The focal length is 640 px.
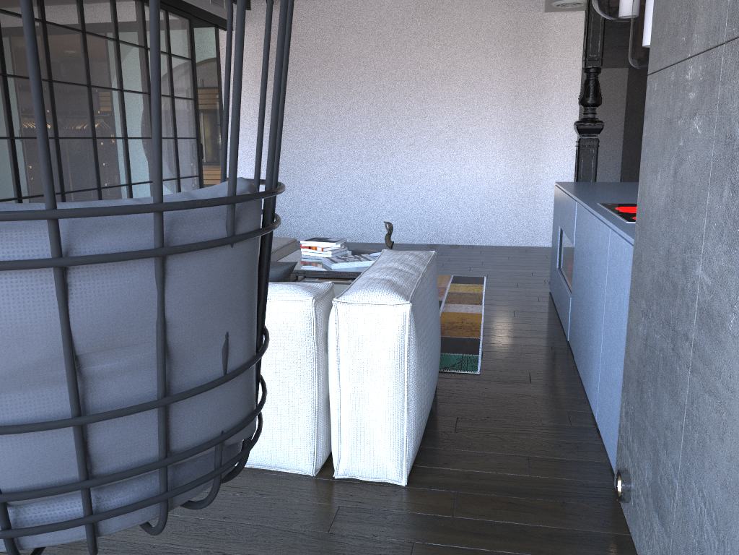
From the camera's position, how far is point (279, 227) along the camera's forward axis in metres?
7.57

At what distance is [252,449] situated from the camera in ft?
7.47

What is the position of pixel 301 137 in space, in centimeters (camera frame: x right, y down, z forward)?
(-78, -164, 729)

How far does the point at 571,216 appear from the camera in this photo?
12.3 ft

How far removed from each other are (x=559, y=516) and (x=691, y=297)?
3.08 ft

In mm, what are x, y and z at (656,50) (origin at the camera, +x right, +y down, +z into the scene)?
(807, -650, 1801)

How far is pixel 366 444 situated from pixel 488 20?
18.6 feet

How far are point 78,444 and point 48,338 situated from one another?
0.50ft

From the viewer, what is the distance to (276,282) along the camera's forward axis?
7.74 ft

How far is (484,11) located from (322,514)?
5958mm

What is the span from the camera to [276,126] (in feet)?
3.25

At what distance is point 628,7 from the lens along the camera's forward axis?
3176 mm

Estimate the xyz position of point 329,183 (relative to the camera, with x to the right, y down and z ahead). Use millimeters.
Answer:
(-460, -1120, 7346)

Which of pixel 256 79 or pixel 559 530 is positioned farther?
pixel 256 79

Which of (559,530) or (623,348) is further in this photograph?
(623,348)

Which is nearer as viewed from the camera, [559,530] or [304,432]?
[559,530]

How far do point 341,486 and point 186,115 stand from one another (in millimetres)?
4936

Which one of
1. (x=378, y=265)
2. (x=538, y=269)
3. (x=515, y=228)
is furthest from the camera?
(x=515, y=228)

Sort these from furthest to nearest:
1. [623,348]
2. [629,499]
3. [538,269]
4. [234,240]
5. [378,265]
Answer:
1. [538,269]
2. [378,265]
3. [623,348]
4. [629,499]
5. [234,240]

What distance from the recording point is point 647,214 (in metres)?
1.84

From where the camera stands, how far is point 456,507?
2068 millimetres

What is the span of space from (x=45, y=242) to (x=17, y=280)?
0.18 ft

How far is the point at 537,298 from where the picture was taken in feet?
15.6
